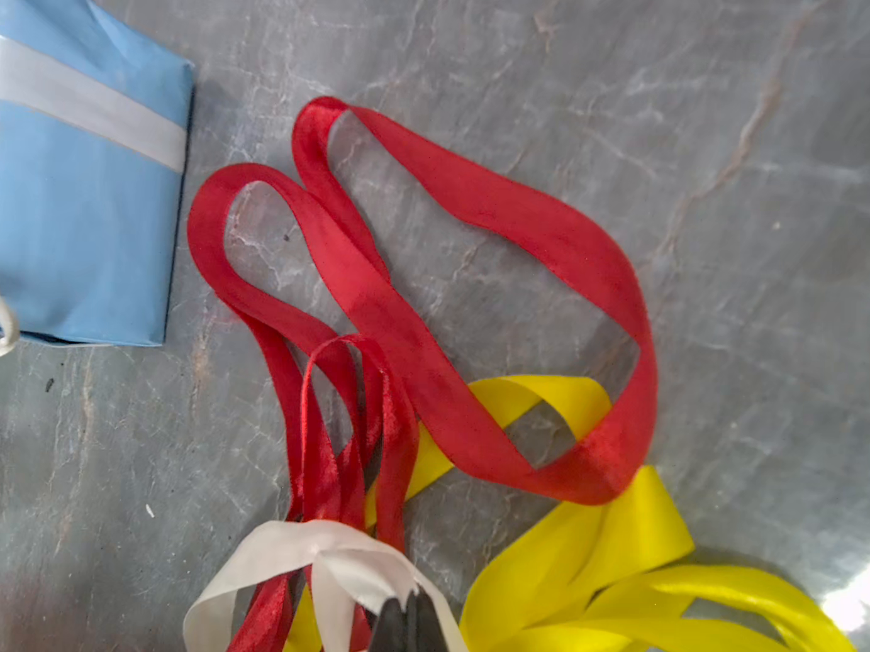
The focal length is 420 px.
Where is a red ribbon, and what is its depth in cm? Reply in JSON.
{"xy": [499, 205], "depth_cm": 13.6}
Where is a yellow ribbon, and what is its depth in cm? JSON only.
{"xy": [570, 603], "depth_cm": 11.6}
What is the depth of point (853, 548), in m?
0.10
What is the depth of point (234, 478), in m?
0.20
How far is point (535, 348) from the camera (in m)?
0.13
